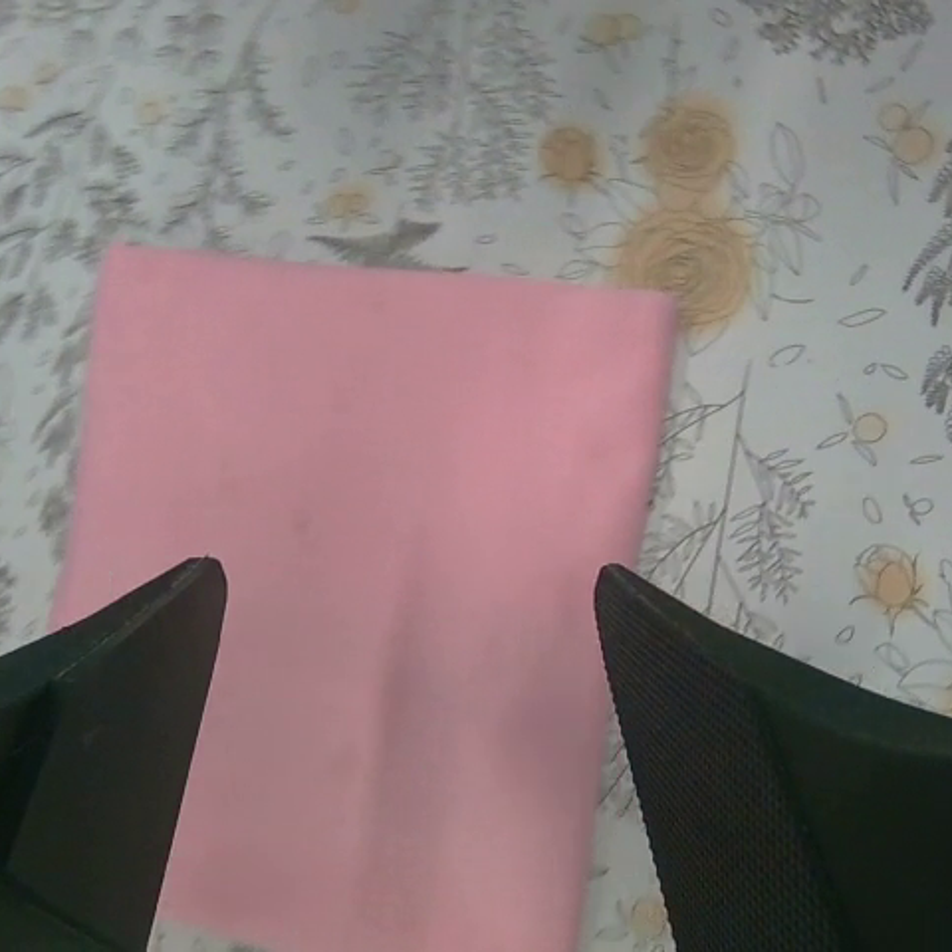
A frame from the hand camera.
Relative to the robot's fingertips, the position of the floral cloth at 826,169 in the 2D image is higher.
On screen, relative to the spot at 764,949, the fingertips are higher.
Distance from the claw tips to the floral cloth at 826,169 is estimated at 204 mm.
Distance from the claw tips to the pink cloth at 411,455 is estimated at 113 mm.
